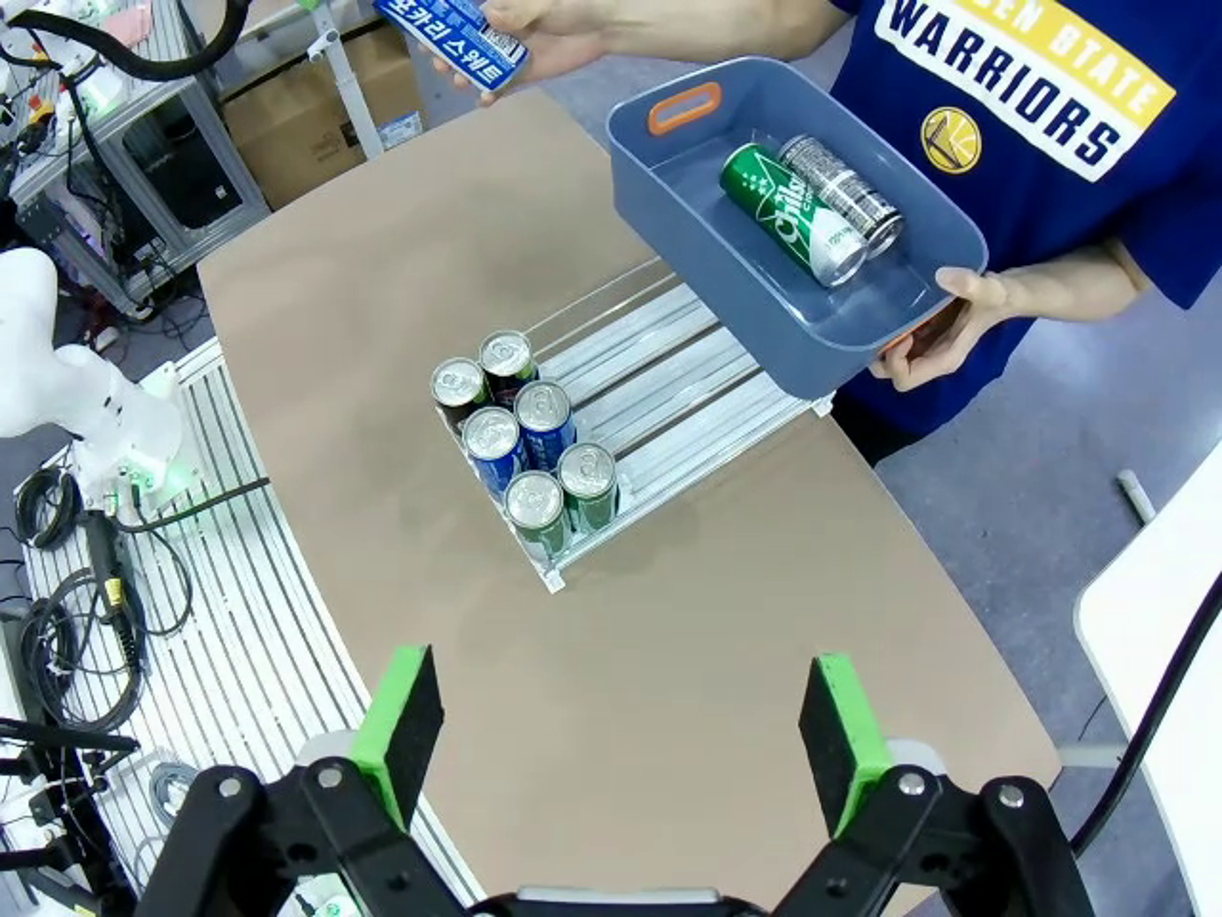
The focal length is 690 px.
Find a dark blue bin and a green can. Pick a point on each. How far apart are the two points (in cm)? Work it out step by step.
Dark blue bin: pixel (812, 335), depth ≈ 42.7 cm
Green can: pixel (587, 467), depth ≈ 59.7 cm
Offset in the image plane ≈ 17.3 cm
Depth offset = 59.7 - 42.7 = 17.0 cm
Distance = √(offset in the image plane² + depth offset²) = √(17.3² + 17.0²) = 24.3 cm
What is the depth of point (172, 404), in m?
0.91
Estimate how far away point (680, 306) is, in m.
0.81
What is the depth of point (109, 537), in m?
0.82
